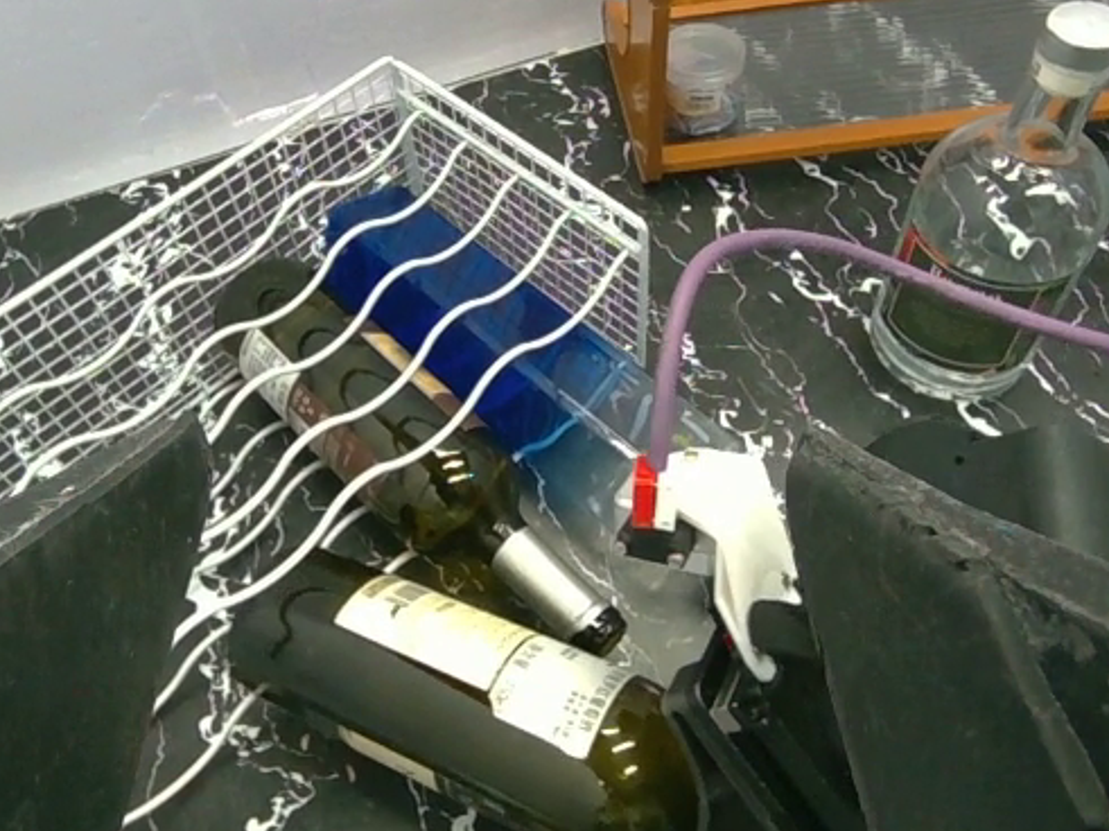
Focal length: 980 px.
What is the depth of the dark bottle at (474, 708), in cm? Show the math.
Actual size ≈ 7.4 cm
Endpoints: (436, 788), (515, 626)
Apparent size = √((515 − 436)² + (788 − 626)²) = 180 px
Depth = focal length × actual size / apparent size = 980 × 7.4 / 180 = 40.3 cm
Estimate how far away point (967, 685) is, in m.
0.091
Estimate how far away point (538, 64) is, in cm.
79.3
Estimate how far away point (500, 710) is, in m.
0.387
